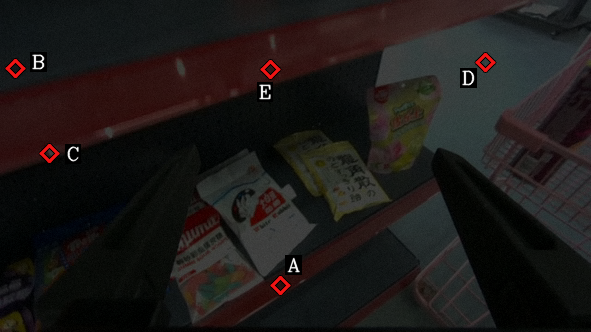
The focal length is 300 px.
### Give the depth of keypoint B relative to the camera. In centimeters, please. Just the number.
18.5

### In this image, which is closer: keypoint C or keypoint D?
keypoint C

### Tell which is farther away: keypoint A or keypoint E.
keypoint A

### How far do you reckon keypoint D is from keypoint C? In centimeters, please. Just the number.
264.3

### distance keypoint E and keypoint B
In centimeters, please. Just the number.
16.3

